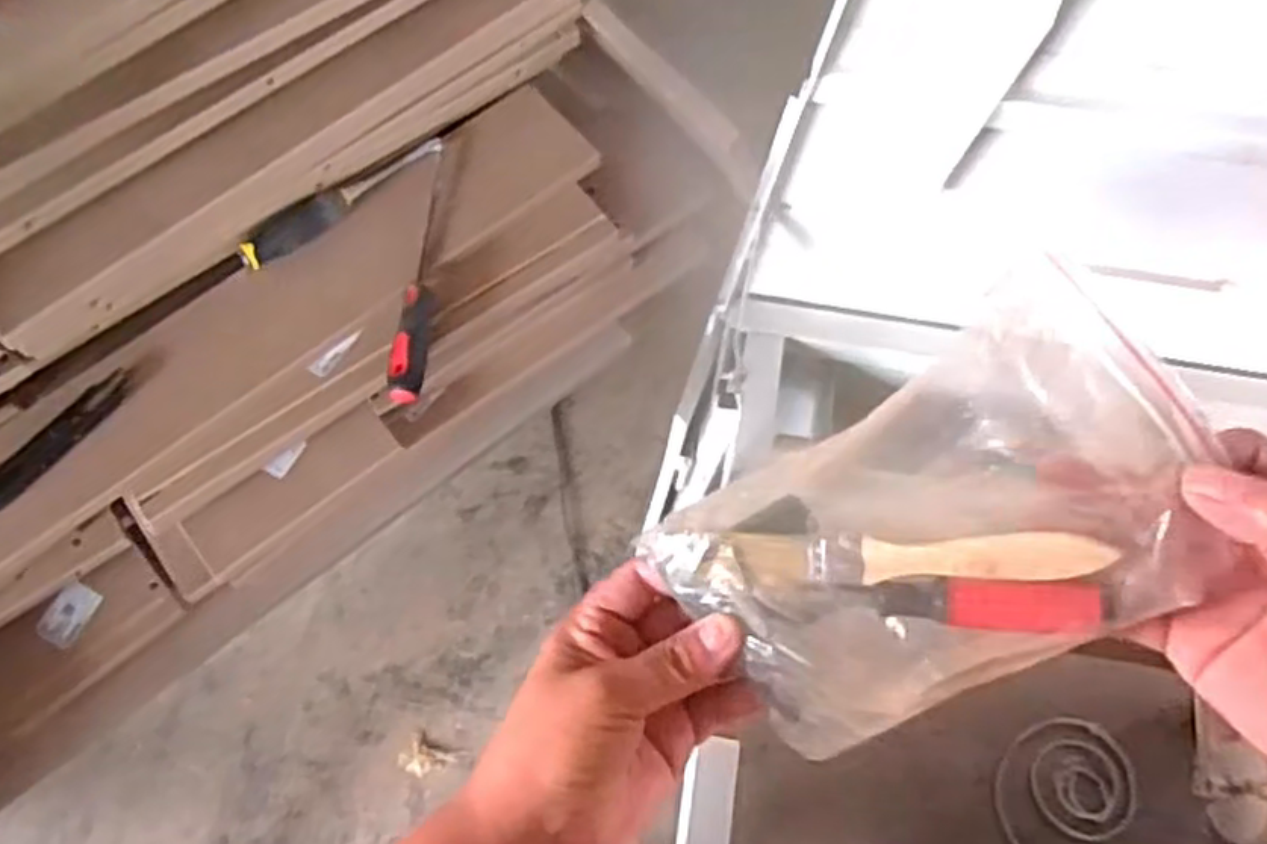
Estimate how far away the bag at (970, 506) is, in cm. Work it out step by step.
Opposite edges: (751, 685), (1181, 385)
Physical span: about 20.0 cm
Span in pixels = sqrt((1181 - 751)^2 + (685 - 385)^2) = 524 px
Focal length: about 1010 px
Distance from the camera = focal length * physical span / span in pixels = 1010 * 20.0 / 524 = 38.5 cm
